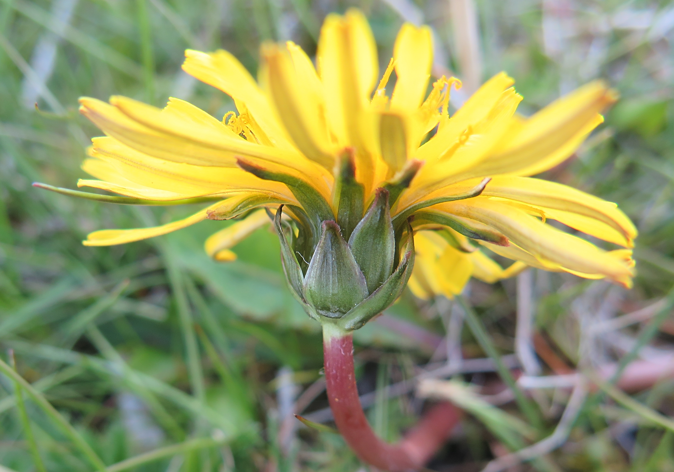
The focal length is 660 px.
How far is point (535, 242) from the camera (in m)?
0.043
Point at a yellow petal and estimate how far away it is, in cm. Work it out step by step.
Location: (193, 139)
Edges: (80, 109), (331, 178)
Apparent size = √((331 - 80)² + (178 - 109)²) = 260 px
Real size ≈ 1.7 cm
Distance from the camera = focal length × real size / apparent size = 660 × 1.7 / 260 = 4.3 cm
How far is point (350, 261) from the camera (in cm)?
4.5
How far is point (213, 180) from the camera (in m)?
0.046
